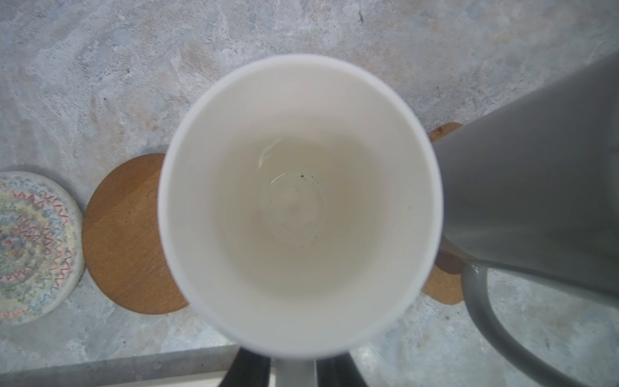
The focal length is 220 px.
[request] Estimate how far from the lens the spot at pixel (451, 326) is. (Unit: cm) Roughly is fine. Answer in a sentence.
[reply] I'd say 17 cm.
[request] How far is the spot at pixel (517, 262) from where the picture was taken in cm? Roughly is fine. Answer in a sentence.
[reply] The depth is 8 cm.
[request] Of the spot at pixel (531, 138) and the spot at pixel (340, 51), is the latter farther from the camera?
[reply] Yes
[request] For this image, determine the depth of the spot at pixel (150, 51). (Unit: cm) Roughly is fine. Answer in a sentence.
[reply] Its depth is about 18 cm.
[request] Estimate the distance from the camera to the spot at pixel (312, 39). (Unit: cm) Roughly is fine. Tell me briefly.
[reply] About 18 cm.
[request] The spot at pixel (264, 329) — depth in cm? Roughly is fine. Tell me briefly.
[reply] Depth: 7 cm.
